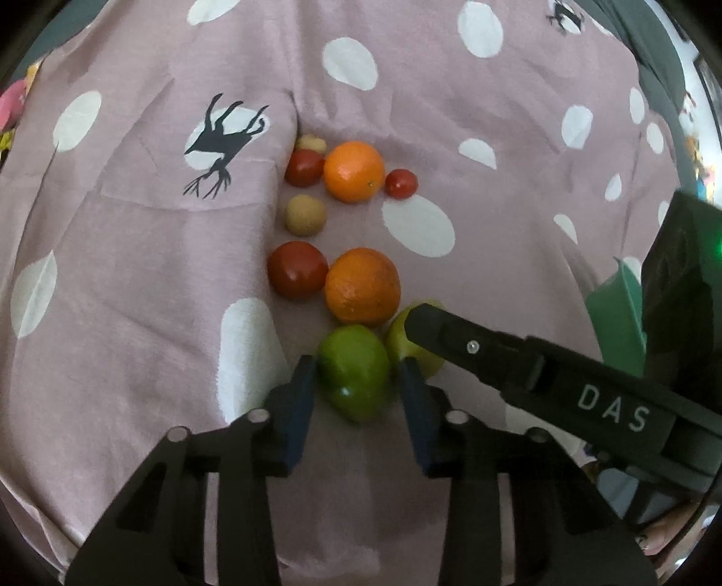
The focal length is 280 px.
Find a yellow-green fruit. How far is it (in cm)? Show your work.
Pixel: (304, 218)
Edge pixels: (284, 215), (326, 215)
Span in pixels = 326 - 284 = 42 px
Actual span ≈ 2.6 cm
Depth = focal length · actual span / span in pixels = 280 · 2.6 / 42 = 17.3 cm
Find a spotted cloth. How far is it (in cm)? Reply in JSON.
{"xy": [144, 320], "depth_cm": 11.1}
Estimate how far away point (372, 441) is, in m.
0.12
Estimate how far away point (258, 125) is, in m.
0.17
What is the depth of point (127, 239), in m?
0.12
